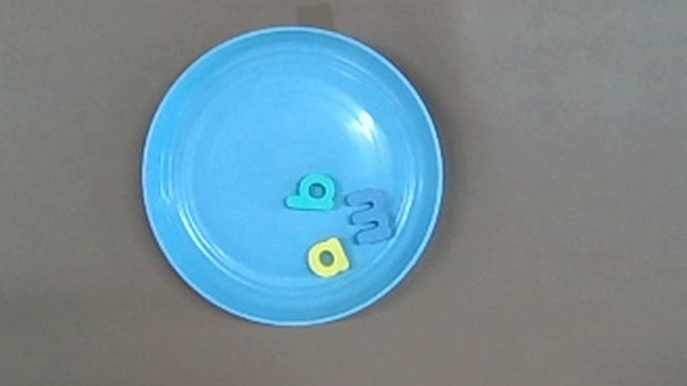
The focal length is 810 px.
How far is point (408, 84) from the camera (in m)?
0.531
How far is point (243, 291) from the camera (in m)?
0.553
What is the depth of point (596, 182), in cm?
56.7
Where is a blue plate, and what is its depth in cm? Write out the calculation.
Position in the image: (289, 105)
Opposite edges: (143, 176), (441, 176)
Size in the image = 441 − 143 = 298 px
Actual size ≈ 19.8 cm
Distance = focal length × actual size ÷ size in the image = 810 × 19.8 ÷ 298 = 53.8 cm
